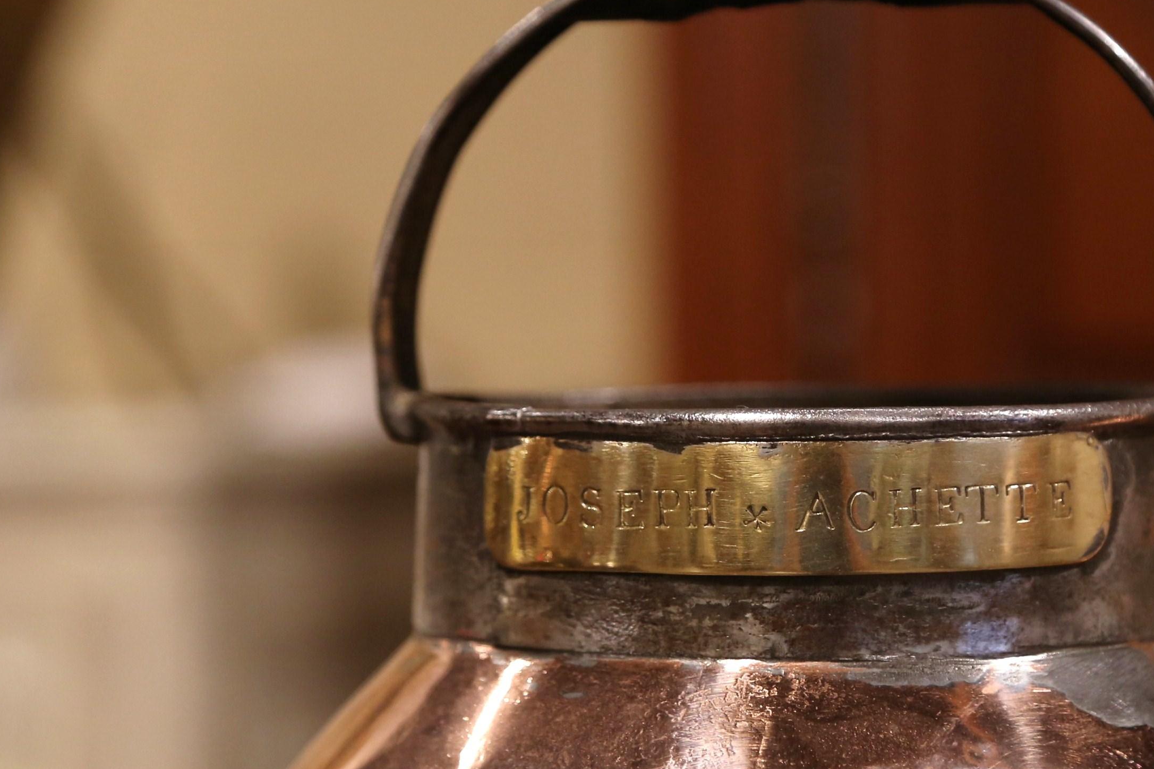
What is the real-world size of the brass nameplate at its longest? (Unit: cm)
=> 9.1 cm.
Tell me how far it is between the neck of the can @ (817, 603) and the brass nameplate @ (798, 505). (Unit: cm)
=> 1.5 cm.
